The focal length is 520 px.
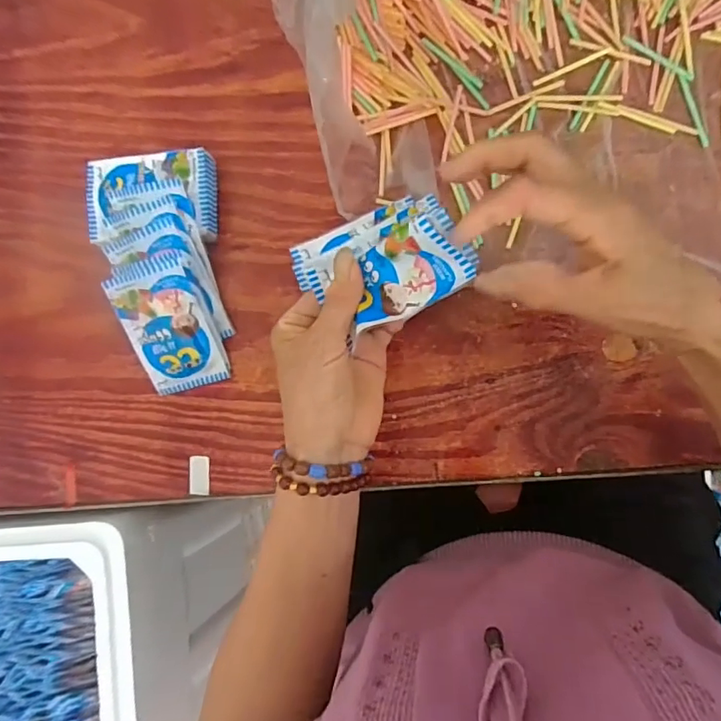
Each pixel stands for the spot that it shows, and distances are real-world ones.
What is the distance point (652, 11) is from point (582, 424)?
319 mm

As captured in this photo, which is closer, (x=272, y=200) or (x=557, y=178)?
(x=557, y=178)

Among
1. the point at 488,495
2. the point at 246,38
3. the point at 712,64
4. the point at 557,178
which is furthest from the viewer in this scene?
the point at 488,495

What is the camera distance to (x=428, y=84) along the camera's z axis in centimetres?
40.9

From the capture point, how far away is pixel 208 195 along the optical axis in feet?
1.422

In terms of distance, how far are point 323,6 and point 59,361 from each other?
14.59 inches

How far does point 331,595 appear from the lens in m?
0.331

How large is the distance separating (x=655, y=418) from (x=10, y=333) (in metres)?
0.548

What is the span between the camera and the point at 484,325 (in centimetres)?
40.0

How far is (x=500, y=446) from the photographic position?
396 millimetres

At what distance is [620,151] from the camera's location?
0.377 m

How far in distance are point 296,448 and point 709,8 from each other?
444 mm

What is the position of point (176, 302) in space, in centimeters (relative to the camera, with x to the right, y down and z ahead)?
(-14.5, -4.6, 42.2)

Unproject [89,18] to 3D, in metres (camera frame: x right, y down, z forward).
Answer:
(-0.242, -0.308, 0.483)

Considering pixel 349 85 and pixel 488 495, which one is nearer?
pixel 349 85

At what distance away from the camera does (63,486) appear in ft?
1.565

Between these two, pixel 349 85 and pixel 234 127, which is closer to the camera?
pixel 349 85

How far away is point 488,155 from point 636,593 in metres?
0.256

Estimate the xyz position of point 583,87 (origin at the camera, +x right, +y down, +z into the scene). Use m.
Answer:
(0.173, -0.211, 0.385)

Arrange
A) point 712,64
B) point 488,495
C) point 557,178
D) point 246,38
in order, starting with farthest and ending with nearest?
point 488,495, point 246,38, point 712,64, point 557,178

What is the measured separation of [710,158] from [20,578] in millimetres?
651

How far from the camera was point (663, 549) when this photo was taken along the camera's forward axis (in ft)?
1.549

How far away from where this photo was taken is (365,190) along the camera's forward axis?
1.344 ft
